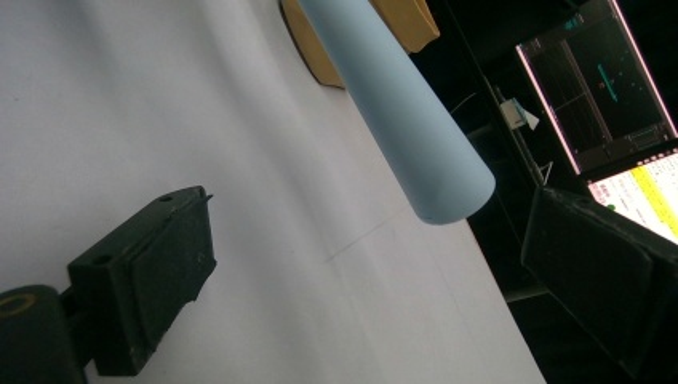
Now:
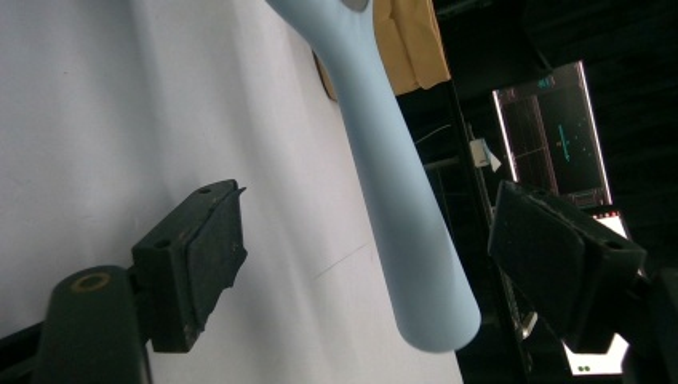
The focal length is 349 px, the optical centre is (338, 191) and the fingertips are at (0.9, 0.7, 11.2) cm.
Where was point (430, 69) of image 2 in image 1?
[415, 30]
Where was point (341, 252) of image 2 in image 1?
[369, 222]
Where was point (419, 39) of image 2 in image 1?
[394, 1]
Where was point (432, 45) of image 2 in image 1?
[408, 4]
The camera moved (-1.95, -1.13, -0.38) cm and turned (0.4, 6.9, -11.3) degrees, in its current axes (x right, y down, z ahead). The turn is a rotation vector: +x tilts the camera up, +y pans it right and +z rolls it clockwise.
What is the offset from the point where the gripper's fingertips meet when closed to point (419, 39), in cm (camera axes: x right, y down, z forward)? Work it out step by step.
Same point in image 1: (394, 1)
Lens distortion: small
Corrected for the turn = (394, 1) rotated by (-0.4, -6.9, 11.3) degrees = (387, 18)
Disparity in x = 387 - 419 = -32 px
Pixels from centre = 387 - 338 = 49 px
Depth = (focal length · move right - pixels from centre · move ahead) / disparity = (349 · (-1.95) - 49 · (-0.38)) / (-32) = (-680.55 - (-18.62)) / (-32) = -661.93 / (-32) = 20.7 cm
Right of the camera = (x - centre x) · depth / focal length = (419 - 338) · 20.7 / 349 = 4.8 cm
Down from the camera = (y - centre y) · depth / focal length = (39 - 191) · 20.7 / 349 = -9.0 cm
Offset = (right, down, depth) - fingertips = (4.8, -9.0, 20.7) - (0.9, 0.7, 11.2) = (3.9, -9.7, 9.5) cm
Between the fingers? no
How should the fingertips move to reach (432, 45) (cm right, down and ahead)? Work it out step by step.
Same point in image 1: (408, 4)
Lens distortion: small
Corrected for the turn = (408, 4) rotated by (-0.4, -6.9, 11.3) degrees = (399, 24)
Disparity in x = 399 - 432 = -33 px
Pixels from centre = 399 - 338 = 61 px
Depth = (focal length · move right - pixels from centre · move ahead) / disparity = (349 · (-1.95) - 61 · (-0.38)) / (-33) = (-680.55 - (-23.18)) / (-33) = -657.37 / (-33) = 19.9 cm
Right of the camera = (x - centre x) · depth / focal length = (432 - 338) · 19.9 / 349 = 5.4 cm
Down from the camera = (y - centre y) · depth / focal length = (45 - 191) · 19.9 / 349 = -8.3 cm
Offset = (right, down, depth) - fingertips = (5.4, -8.3, 19.9) - (0.9, 0.7, 11.2) = (4.5, -9.0, 8.7) cm
Between the fingers? no
